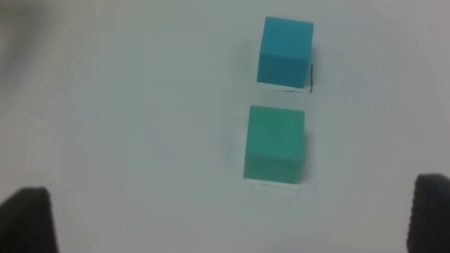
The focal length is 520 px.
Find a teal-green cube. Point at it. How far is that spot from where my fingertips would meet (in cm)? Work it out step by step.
Where the fingertips would meet: at (221, 204), depth ≈ 12.0 cm
Teal-green cube: at (273, 143), depth ≈ 36.0 cm
Ahead = object depth - fingertip depth = 36.0 - 12.0 = 24.0 cm
Right of the fingertips ≈ 4.1 cm
Down from the fingertips ≈ 1.8 cm
Distance = √(ahead² + right² + down²) = √(24.0² + 4.1² + 1.8²) = 24.4 cm
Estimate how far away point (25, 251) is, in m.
0.10
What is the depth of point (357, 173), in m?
0.39
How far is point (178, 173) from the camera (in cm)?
38.7
